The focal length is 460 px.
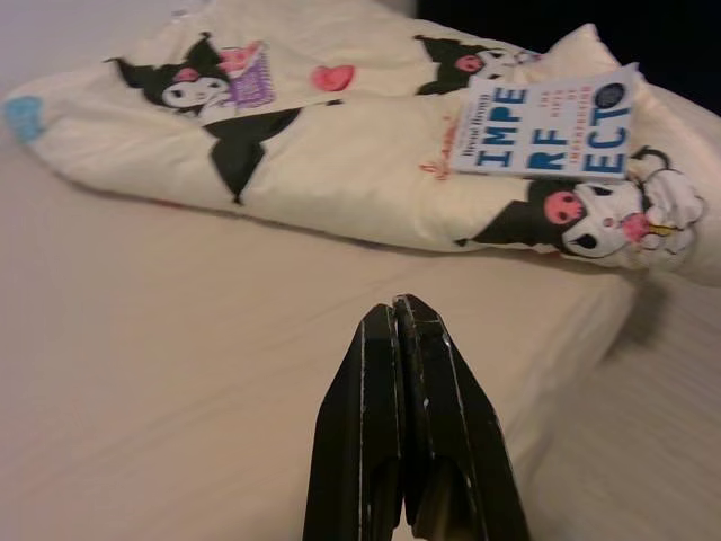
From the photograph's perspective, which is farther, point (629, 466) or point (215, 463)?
point (629, 466)

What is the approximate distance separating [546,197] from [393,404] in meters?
0.454

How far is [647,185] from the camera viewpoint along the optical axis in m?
0.467

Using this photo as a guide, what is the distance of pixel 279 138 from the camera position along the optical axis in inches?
20.84

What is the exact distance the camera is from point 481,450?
6.7cm

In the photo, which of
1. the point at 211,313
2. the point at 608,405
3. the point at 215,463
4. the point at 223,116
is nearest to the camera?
the point at 215,463

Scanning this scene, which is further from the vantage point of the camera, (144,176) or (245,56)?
(245,56)

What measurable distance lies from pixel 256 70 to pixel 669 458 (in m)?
0.943

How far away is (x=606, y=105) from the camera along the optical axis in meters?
0.509

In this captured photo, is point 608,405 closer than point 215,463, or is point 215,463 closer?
point 215,463

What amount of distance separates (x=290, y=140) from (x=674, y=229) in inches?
16.17

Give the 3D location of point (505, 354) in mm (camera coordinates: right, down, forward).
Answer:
(130, 82, 448)

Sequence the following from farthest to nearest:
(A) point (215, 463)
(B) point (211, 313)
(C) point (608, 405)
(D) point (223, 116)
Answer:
(C) point (608, 405) > (D) point (223, 116) > (B) point (211, 313) > (A) point (215, 463)

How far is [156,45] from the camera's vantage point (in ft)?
2.560

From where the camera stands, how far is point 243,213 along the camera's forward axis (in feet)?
1.830

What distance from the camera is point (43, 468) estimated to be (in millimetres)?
386

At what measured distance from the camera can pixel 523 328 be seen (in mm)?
467

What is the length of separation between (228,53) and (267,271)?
0.469 metres

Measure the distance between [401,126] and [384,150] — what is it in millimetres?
51

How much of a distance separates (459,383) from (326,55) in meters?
0.794

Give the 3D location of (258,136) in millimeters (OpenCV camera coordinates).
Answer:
(-127, -151, 529)

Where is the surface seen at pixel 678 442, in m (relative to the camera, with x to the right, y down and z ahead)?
(0.526, 0.295, 0.795)

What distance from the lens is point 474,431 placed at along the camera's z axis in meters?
0.069
